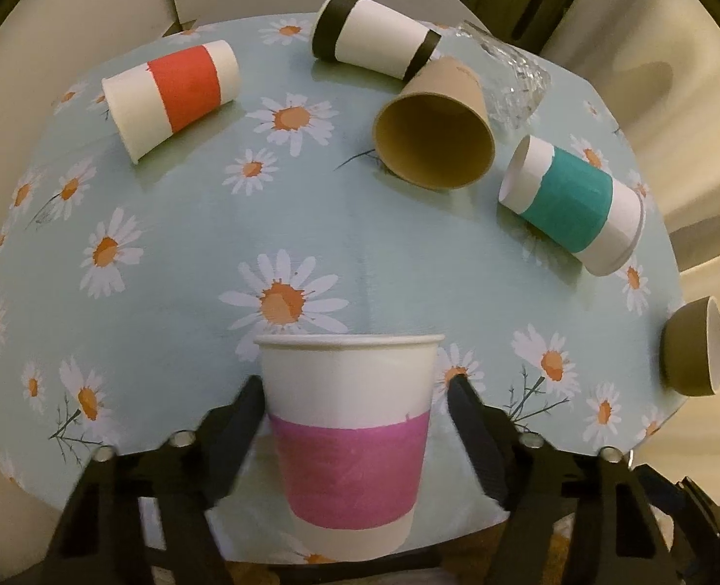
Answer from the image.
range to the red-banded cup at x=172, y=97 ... 5 inches
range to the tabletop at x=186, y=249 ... 6 inches
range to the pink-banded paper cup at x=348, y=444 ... 3 inches
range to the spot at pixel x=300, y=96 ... 8 inches
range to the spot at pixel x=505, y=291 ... 7 inches
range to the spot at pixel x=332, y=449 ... 3 inches
